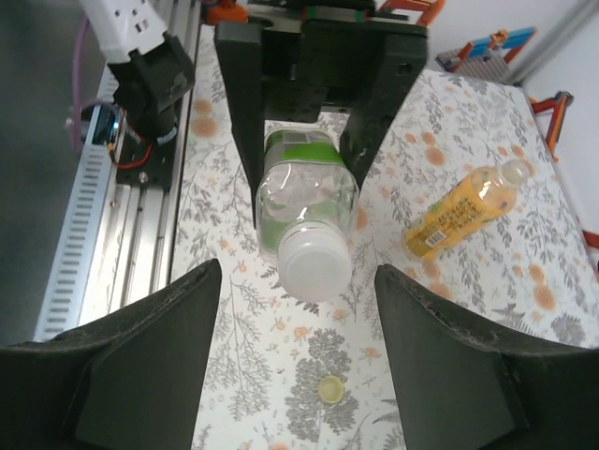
Which is farther out, the spot at (330,240) or the spot at (557,89)? -> The spot at (557,89).
Which is farther out, the spot at (555,299) or the spot at (331,227)? -> The spot at (555,299).
Which is farther out, the spot at (146,268) or the spot at (519,346)? -> The spot at (146,268).
Roughly how far is the spot at (150,217) from the spot at (146,268) in the actual scene, in mm? -> About 72 millimetres.
